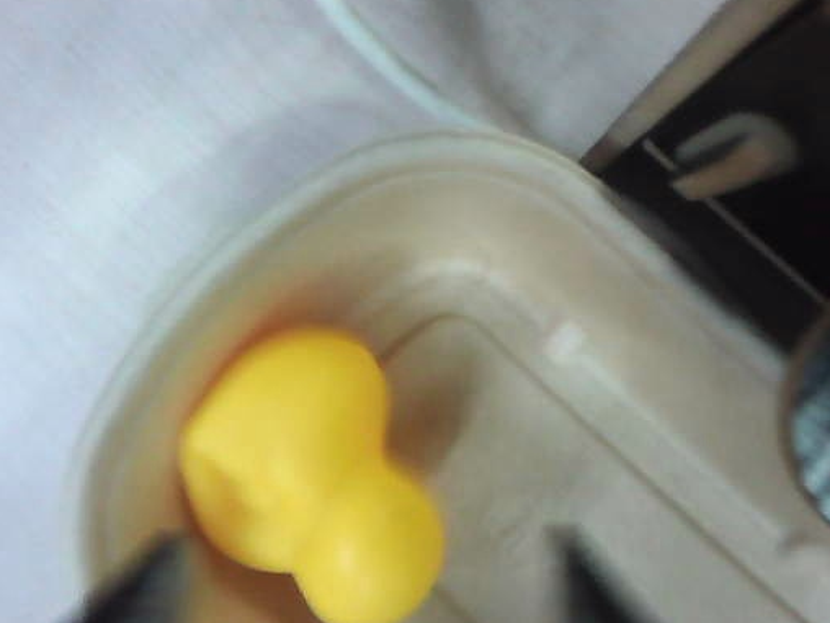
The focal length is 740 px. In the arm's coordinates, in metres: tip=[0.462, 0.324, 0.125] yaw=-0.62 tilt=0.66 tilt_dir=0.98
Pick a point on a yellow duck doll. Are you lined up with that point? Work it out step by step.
Yellow duck doll: pixel (309, 471)
Going straight down, the gripper lands at: (404, 479)
Gap right in the image ≈ -0.016 m
Gap up in the image ≈ 0.001 m
Image right, in the arm's axes = (cos(yaw), sin(yaw)) = (cos(-0.62), sin(-0.62)) = (0.814, -0.581)
Image up, in the arm's axes = (-sin(yaw), cos(yaw)) = (0.581, 0.814)
Move = gap right * image right + gap up * image up = -0.016 * (0.814, -0.581) + 0.001 * (0.581, 0.814) = (-0.012, 0.010) m
Target = tip + move = (0.462, 0.324) + (-0.012, 0.010) = (0.450, 0.334) m
Length of the move = sqrt((-0.012)^2 + 0.010^2) = 0.016 m
Lined up (within 0.02 m)? 0.016 < 0.02, so yes
